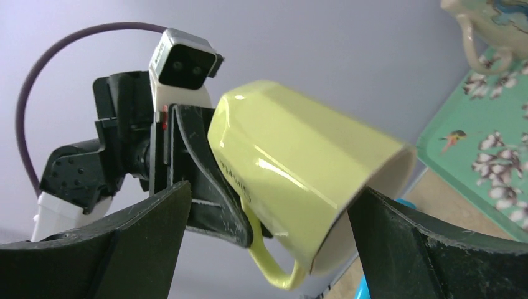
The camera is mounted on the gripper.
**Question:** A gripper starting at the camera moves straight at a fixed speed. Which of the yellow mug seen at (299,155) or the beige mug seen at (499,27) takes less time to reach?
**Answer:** the yellow mug

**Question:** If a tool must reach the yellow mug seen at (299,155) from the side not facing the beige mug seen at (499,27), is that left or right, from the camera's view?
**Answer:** left

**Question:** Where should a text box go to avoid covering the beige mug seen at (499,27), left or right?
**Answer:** left

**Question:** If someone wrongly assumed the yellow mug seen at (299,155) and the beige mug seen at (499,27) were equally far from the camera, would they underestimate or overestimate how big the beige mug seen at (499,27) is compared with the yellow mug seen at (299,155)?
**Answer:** underestimate

